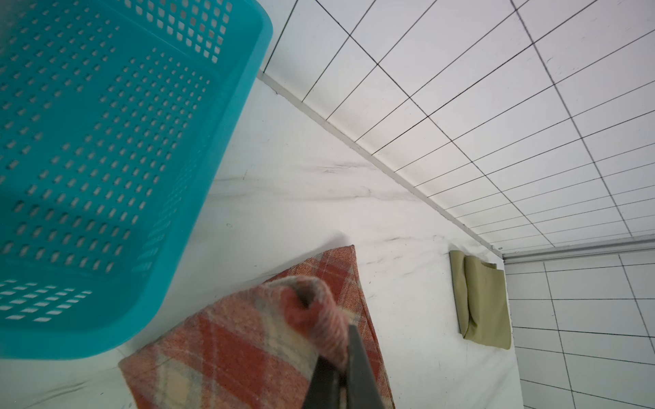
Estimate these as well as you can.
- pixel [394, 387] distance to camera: 37.4 cm
